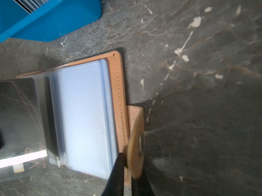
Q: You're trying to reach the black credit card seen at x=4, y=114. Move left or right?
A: left
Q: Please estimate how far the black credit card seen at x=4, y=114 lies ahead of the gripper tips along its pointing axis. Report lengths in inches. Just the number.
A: 0.9
